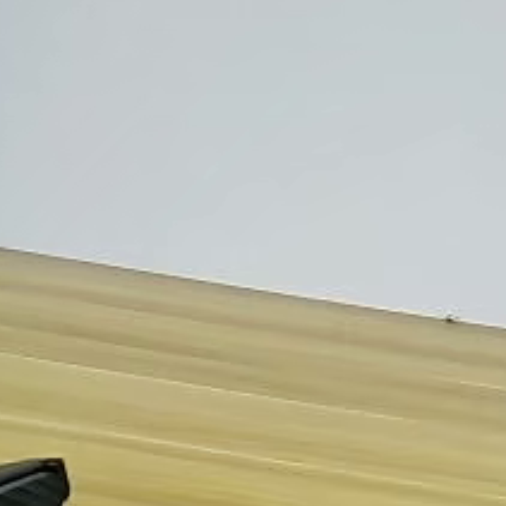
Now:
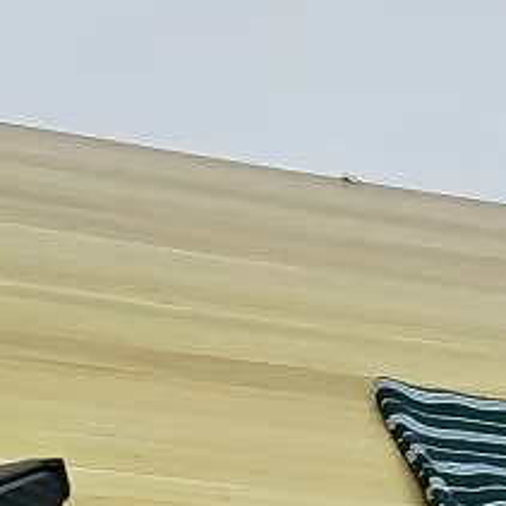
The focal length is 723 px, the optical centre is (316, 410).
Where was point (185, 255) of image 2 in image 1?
[306, 408]
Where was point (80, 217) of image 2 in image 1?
[213, 369]
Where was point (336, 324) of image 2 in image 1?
[449, 485]
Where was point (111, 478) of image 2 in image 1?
out of view
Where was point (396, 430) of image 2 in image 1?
out of view
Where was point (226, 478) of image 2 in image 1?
out of view
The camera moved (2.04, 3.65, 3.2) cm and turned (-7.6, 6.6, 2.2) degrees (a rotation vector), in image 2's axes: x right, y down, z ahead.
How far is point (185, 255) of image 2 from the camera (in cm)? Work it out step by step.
Match in image 1: (306, 408)
Lens distortion: small
Without the rotation = (306, 408) rotated by (7.6, -6.6, -2.2) degrees = (220, 313)
Parallax in y = 313 - 255 = 58 px
Pixels from centre = 313 - 410 = -97 px
Depth = (focal length × move down - pixels from centre × move ahead) / parallax = (723 × 3.65 - (-97) × 3.2) / 58 = (2638.95 - (-310.4)) / 58 = 2949.35 / 58 = 50.9 cm
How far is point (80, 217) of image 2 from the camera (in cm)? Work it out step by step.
Match in image 1: (213, 369)
Lens distortion: small
Without the rotation = (213, 369) rotated by (7.6, -6.6, -2.2) degrees = (120, 275)
Parallax in y = 275 - 217 = 58 px
Pixels from centre = 275 - 410 = -135 px
Depth = (focal length × move down - pixels from centre × move ahead) / parallax = (723 × 3.65 - (-135) × 3.2) / 58 = (2638.95 - (-432)) / 58 = 3070.95 / 58 = 52.9 cm
